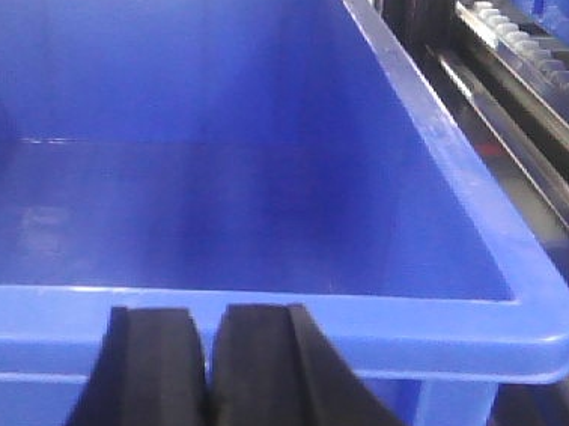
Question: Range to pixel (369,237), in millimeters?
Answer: 404 millimeters

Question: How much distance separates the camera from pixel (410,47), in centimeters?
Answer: 96.5 centimeters

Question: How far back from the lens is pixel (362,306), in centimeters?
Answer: 21.3 centimeters

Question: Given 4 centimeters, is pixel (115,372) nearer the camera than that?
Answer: no

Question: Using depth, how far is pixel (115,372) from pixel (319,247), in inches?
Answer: 17.2 inches

